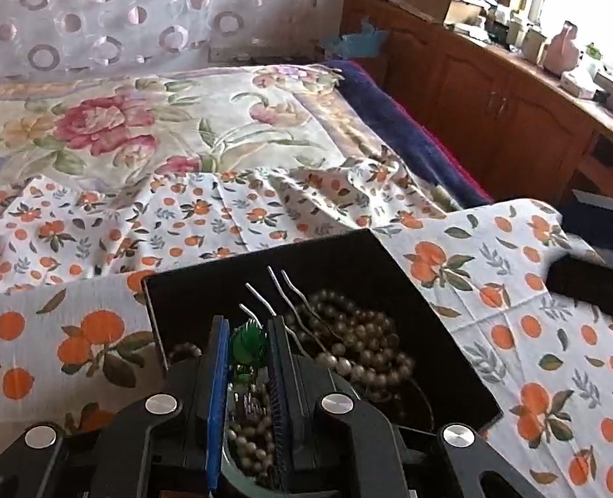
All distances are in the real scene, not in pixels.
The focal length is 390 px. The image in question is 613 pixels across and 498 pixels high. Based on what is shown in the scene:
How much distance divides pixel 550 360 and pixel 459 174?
790mm

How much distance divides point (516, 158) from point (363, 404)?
1485 millimetres

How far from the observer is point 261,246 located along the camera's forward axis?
0.642m

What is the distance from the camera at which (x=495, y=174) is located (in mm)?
1408

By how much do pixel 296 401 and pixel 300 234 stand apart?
59.9cm

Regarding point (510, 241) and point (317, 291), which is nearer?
point (317, 291)

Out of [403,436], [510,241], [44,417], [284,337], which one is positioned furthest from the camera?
[510,241]

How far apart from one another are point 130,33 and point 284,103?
1.092 m

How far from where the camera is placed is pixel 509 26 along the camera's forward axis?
1405 millimetres

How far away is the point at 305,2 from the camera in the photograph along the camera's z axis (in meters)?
1.779

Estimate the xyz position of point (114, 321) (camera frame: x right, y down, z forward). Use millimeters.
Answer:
(-113, 44, 211)

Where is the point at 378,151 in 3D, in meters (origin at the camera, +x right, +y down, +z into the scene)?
(0.181, -0.237, 0.944)

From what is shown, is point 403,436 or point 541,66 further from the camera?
point 541,66

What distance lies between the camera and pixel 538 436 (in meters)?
0.201

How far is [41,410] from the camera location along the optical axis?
6.33 inches

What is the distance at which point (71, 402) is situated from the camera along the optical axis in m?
0.170

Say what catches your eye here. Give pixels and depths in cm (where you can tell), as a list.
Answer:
- pale green bangle (282, 496)
- black open box (397, 269): 20.5 cm
- orange-print cloth (26, 346): 18.4 cm
- floral quilt (96, 128): 83.7 cm
- wooden cabinet (505, 116): 128.3 cm
- beige bead necklace (362, 339)

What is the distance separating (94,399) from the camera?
17.5 cm
